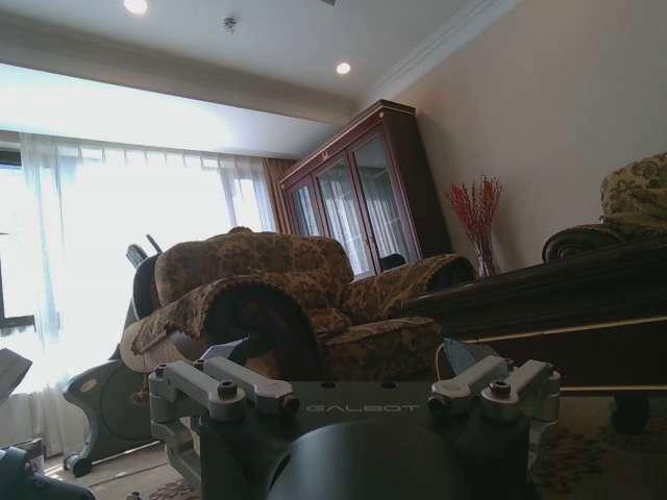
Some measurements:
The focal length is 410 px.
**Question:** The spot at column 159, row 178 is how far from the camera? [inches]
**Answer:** 145.2 inches

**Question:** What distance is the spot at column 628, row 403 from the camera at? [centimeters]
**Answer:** 116.9 centimeters

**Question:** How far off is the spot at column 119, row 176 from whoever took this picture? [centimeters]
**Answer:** 346.3 centimeters

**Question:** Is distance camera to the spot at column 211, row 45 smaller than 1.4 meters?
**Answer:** no

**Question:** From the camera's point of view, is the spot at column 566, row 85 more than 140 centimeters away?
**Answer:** yes

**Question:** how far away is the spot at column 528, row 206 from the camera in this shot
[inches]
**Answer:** 108.0 inches

